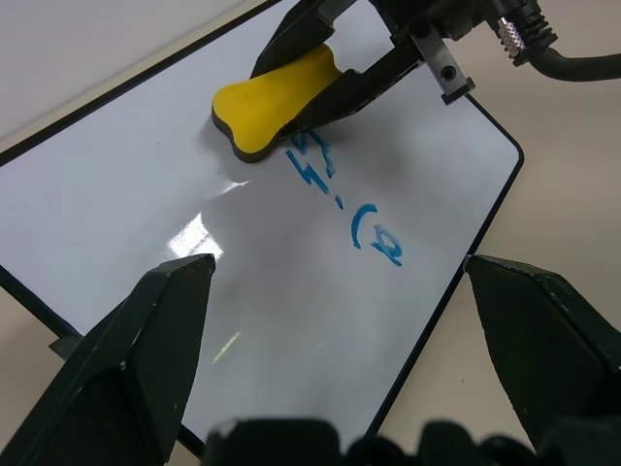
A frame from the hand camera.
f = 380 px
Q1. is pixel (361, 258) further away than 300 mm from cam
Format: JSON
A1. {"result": false}

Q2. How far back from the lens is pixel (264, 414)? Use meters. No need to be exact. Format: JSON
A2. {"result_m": 0.14}

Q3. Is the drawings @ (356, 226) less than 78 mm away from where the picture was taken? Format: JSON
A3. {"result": false}

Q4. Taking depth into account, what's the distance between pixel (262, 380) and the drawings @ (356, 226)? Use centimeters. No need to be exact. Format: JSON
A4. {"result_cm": 8}

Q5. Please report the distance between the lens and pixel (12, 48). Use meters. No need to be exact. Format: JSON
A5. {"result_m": 0.17}

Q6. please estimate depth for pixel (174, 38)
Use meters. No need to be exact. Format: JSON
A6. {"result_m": 0.20}

